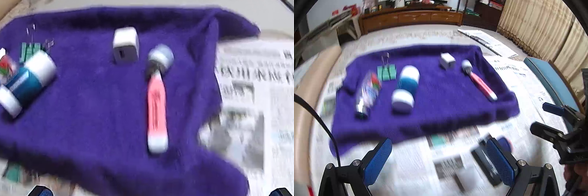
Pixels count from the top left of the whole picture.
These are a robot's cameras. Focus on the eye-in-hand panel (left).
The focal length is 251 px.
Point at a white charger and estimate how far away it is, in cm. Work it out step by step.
Position in the image: (125, 46)
Edges: (112, 46), (139, 44)
Size in the image = sqrt((139 - 112)**2 + (46 - 44)**2) = 27 px
Actual size ~ 2.8 cm
Distance from the camera = focal length * actual size / size in the image = 251 * 2.8 / 27 = 26.0 cm
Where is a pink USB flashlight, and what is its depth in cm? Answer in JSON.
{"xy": [157, 112], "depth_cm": 21.1}
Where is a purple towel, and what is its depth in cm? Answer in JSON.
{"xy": [95, 132], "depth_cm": 22.0}
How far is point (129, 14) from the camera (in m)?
0.29
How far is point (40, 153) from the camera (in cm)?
17.7
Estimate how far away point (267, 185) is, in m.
0.18
